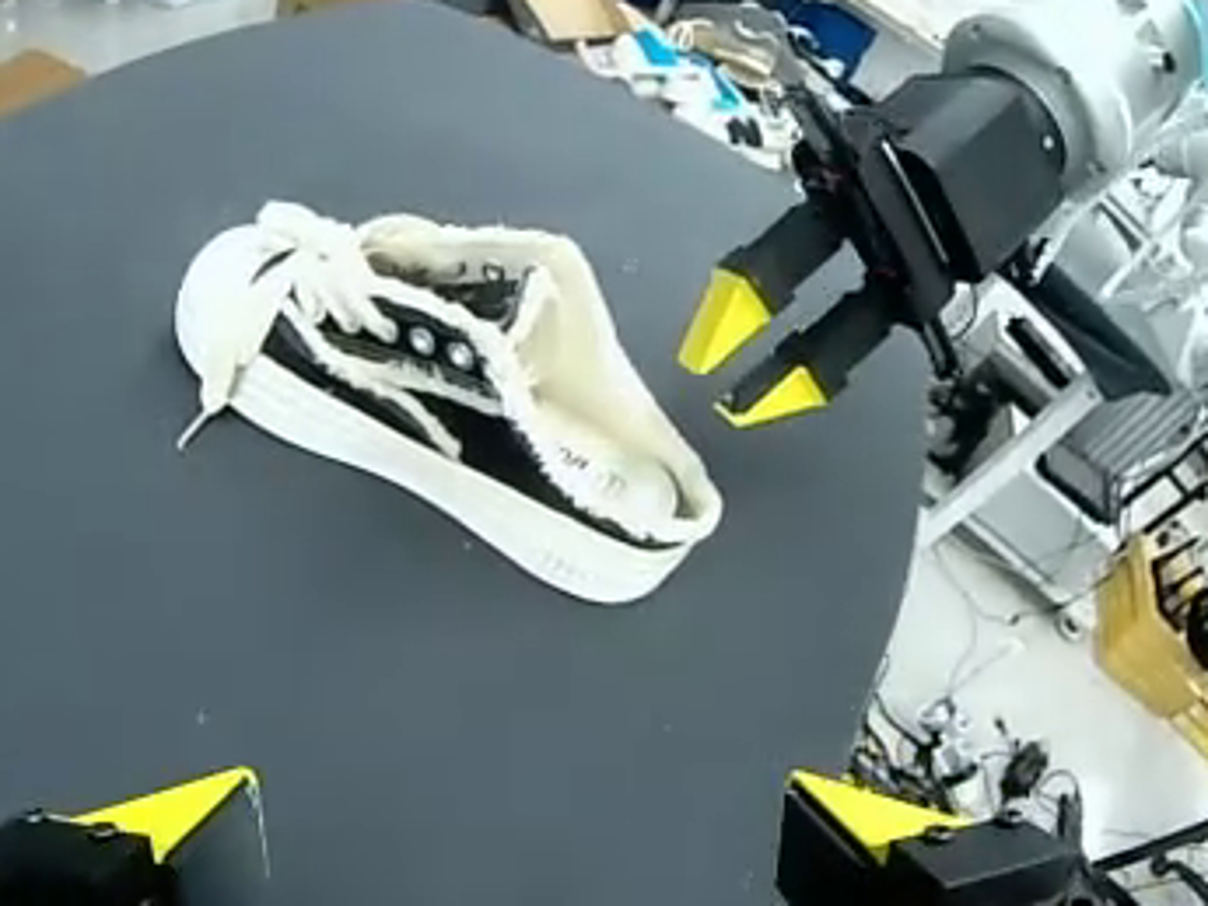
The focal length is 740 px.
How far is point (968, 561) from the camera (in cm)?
165.7
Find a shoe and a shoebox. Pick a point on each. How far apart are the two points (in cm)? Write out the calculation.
Shoe: pixel (421, 351), depth ≈ 26.0 cm
Shoebox: pixel (22, 78), depth ≈ 106.2 cm
Offset in the image plane ≈ 132.5 cm
Depth offset = 106.2 - 26.0 = 80.2 cm
Distance = √(offset in the image plane² + depth offset²) = √(132.5² + 80.2²) = 154.9 cm
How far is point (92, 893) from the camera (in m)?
0.067
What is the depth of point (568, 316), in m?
0.294
